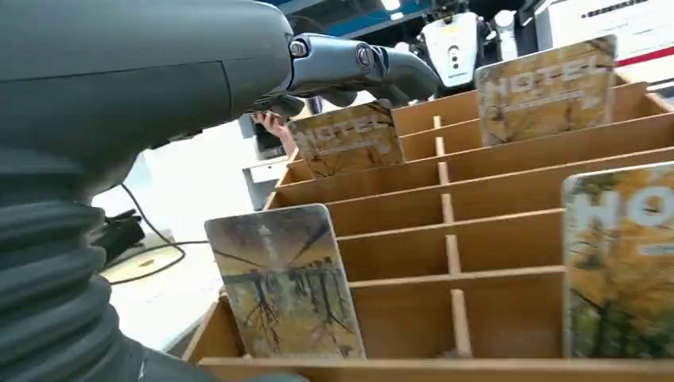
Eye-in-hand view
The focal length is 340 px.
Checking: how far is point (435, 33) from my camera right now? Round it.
157 centimeters
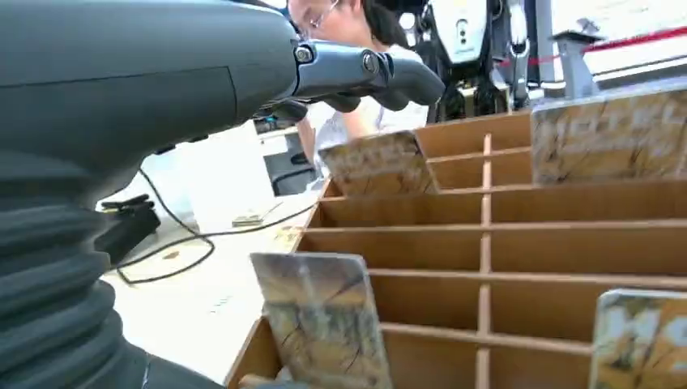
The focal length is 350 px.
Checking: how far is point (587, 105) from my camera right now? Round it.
12 centimeters
